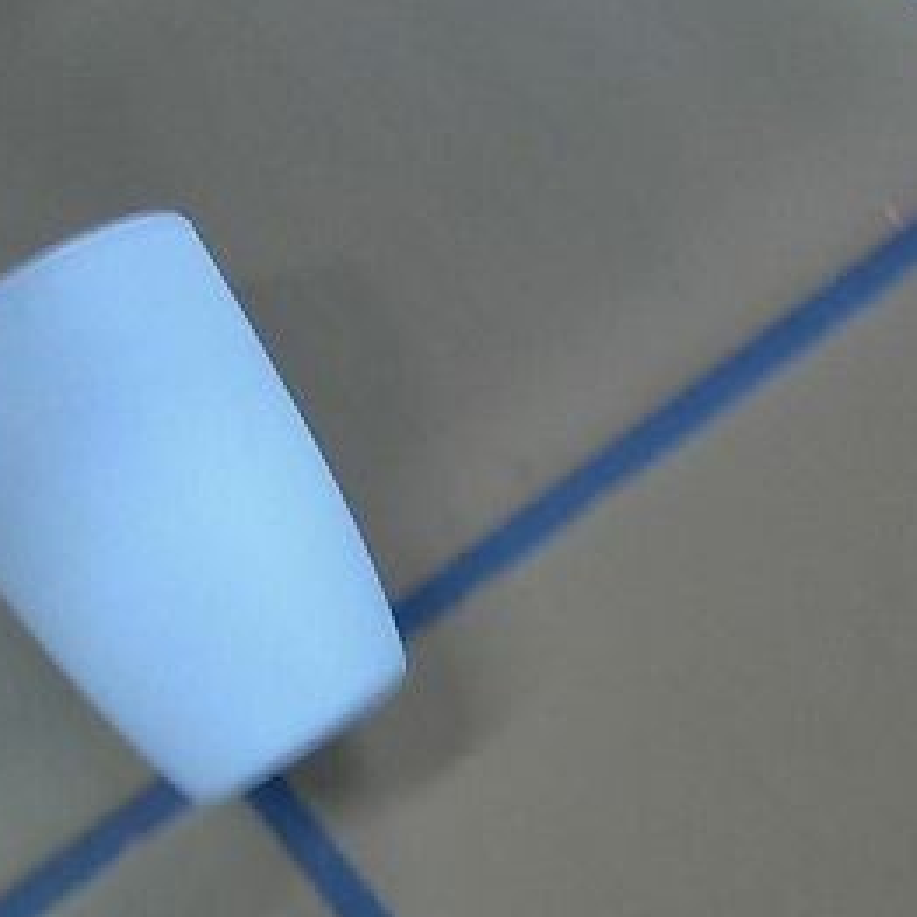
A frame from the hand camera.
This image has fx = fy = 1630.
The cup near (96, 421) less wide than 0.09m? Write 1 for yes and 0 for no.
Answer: 1
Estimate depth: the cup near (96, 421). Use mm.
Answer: around 305mm
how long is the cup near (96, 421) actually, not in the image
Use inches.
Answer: around 4.2in
